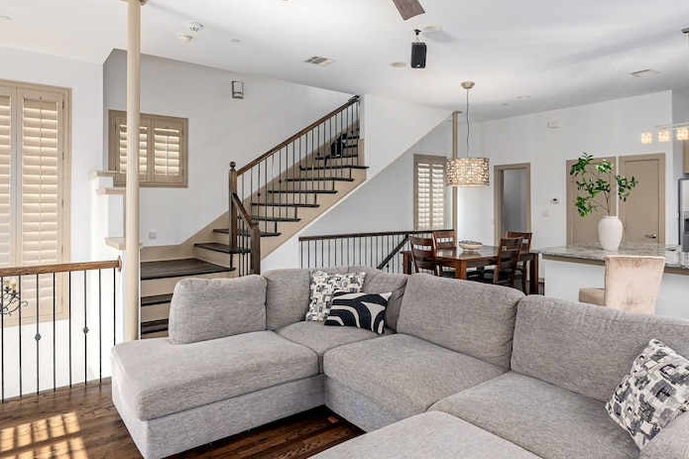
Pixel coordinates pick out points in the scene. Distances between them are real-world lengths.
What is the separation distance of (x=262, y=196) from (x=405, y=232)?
8.18 ft

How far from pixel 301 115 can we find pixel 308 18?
12.6 feet

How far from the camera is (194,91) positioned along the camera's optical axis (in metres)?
6.54

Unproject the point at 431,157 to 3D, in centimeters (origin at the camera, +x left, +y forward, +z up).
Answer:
(-169, 914, 141)

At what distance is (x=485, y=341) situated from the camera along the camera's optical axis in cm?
294

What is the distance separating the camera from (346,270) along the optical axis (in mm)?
4110

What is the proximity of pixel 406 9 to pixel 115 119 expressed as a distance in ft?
14.7

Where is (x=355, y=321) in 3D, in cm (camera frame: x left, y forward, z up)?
(-9, 365, -67)

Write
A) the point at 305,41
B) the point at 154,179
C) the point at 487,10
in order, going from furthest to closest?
the point at 154,179 > the point at 305,41 > the point at 487,10

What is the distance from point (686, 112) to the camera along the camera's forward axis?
21.3ft

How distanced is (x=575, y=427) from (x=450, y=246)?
4.49m

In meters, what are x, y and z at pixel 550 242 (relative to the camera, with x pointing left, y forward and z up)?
(-3.41, 7.83, -0.20)

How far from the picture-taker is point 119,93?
19.5 feet

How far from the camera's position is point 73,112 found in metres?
5.09

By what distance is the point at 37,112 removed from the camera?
4.91 meters

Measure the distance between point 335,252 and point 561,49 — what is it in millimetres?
4519

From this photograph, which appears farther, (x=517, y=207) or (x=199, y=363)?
(x=517, y=207)

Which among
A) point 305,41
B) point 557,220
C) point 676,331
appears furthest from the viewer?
point 557,220

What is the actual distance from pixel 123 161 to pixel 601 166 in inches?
213

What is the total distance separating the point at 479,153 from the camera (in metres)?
9.01

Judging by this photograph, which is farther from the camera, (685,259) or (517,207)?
(517,207)

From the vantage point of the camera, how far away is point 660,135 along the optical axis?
14.4ft

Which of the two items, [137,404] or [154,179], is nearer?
[137,404]
